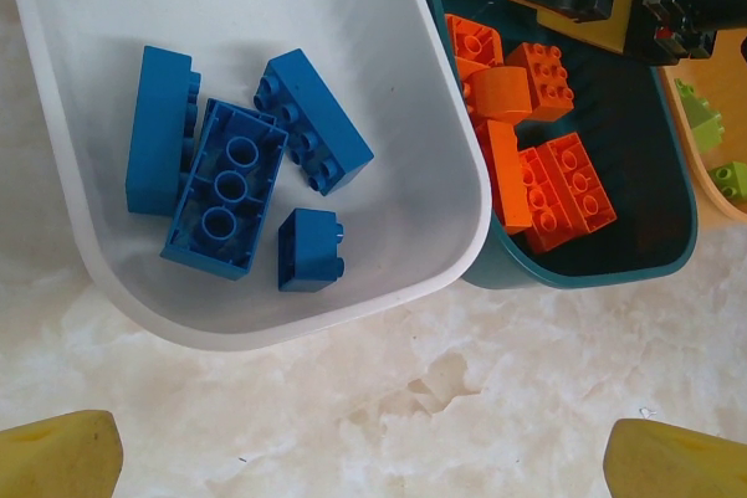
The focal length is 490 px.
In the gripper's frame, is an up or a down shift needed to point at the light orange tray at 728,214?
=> down
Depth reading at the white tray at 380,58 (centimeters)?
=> about 25.5 centimetres
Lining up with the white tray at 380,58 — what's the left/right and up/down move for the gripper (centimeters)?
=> right: 0.9 centimetres, then up: 5.5 centimetres
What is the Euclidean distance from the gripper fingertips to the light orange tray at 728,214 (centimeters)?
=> about 32.3 centimetres
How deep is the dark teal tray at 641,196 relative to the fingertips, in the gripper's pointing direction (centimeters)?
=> about 22.9 centimetres
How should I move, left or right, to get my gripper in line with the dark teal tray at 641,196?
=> right
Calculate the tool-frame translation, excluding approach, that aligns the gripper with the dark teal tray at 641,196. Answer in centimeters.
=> right: 17.8 centimetres, then down: 2.7 centimetres
